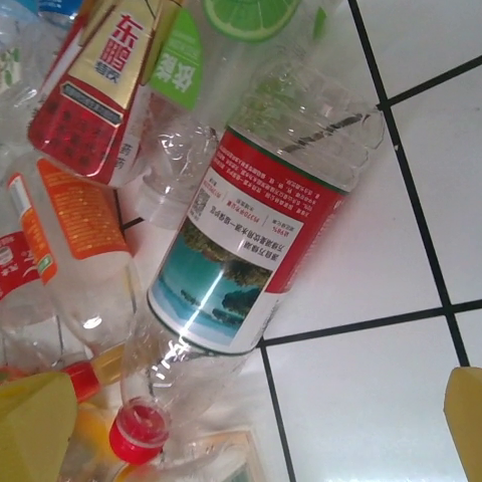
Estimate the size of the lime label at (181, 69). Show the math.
Real size ≈ 3.5 cm
Edges: (170, 99), (197, 28)
Size in the image = sqrt((197 - 170)^2 + (99 - 28)^2) = 76 px
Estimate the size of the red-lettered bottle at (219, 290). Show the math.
Real size ≈ 23.3 cm
Edges: (128, 461), (332, 81)
Size in the image = sqrt((332 - 128)^2 + (461 - 81)^2) = 431 px
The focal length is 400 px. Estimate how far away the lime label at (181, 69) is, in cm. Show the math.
Distance from the camera = focal length * real size / size in the image = 400 * 3.5 / 76 = 18.4 cm
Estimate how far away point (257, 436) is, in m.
0.227
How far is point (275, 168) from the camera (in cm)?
15.2
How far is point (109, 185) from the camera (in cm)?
23.9
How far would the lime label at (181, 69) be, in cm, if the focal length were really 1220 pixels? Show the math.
Distance from the camera = focal length * real size / size in the image = 1220 * 3.5 / 76 = 56.2 cm
